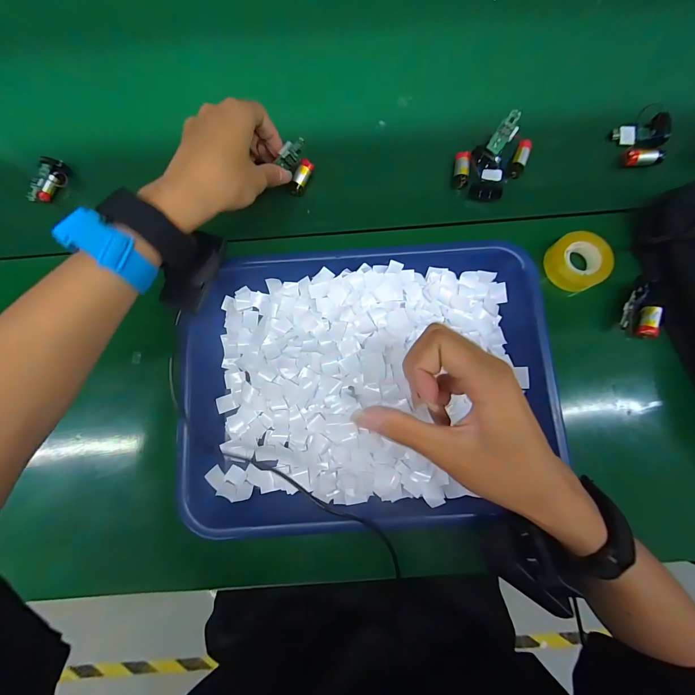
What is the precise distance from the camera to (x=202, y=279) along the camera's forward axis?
0.874 feet

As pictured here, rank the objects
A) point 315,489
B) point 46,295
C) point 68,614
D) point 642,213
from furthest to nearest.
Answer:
point 68,614 > point 642,213 > point 315,489 > point 46,295

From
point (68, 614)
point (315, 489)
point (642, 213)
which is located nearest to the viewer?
point (315, 489)

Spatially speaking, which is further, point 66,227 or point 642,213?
point 642,213

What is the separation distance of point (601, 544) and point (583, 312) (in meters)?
0.243

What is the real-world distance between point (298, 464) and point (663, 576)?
300 mm

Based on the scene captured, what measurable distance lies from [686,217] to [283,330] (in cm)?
40.9

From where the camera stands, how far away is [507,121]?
330 mm

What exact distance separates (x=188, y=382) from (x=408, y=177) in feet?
1.202

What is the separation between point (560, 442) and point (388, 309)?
0.189 m

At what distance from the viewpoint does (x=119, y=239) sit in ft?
0.657

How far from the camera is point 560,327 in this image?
1.210 feet

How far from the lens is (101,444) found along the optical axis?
0.310m

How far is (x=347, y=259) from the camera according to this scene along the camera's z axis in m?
0.306

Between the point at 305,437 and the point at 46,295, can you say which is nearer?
the point at 46,295

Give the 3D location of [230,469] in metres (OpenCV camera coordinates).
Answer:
(-0.113, 0.117, 0.305)

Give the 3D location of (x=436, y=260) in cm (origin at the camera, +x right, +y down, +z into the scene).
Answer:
(8.8, -8.6, 31.5)

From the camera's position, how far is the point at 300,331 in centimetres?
31.8

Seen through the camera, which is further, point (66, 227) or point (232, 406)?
point (232, 406)

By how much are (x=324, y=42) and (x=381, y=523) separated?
650mm

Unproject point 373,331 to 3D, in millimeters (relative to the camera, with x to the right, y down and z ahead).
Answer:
(24, -15, 298)

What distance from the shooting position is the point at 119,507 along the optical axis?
1.010 ft

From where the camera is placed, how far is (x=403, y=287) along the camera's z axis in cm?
31.1
